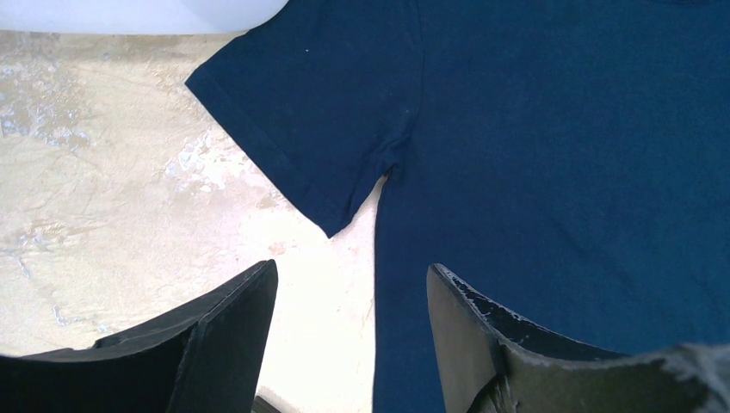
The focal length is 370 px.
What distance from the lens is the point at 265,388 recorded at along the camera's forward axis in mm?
294

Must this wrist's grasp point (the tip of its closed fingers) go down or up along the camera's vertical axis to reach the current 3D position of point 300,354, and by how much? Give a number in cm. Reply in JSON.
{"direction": "down", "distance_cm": 9.3}

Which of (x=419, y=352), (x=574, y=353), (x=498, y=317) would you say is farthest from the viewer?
(x=419, y=352)

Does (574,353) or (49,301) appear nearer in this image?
(574,353)

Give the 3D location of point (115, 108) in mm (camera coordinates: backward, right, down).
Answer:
(-301, -208, -81)

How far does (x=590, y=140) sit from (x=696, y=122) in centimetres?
8.9

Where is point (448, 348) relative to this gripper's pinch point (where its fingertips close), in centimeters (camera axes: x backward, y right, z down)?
(4.1, 3.0, 1.6)

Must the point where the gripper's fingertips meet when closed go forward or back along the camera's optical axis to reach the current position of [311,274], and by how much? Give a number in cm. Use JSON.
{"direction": "forward", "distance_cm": 14.8}

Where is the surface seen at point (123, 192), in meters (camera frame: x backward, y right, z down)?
(-0.299, -0.200, -0.013)

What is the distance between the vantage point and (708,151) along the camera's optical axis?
298mm

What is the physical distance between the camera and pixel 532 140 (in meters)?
0.297

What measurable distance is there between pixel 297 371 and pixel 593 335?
9.34 inches

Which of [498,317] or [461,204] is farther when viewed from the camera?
[461,204]

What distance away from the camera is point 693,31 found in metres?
0.300

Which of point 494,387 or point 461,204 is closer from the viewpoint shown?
point 494,387

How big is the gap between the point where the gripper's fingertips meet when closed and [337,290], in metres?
0.155

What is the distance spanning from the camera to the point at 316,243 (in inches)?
11.71

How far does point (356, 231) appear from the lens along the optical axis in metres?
0.298

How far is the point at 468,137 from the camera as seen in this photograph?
29.7 cm

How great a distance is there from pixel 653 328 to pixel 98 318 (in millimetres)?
445

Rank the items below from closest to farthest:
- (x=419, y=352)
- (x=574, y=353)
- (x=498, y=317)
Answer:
(x=574, y=353) → (x=498, y=317) → (x=419, y=352)

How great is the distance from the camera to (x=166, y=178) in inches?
11.78

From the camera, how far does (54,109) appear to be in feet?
0.986

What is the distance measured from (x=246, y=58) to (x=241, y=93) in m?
0.029

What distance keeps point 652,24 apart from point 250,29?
1.076 feet

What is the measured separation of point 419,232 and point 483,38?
166 mm

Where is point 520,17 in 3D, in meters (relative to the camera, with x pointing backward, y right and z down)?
(-0.300, 0.123, -0.155)
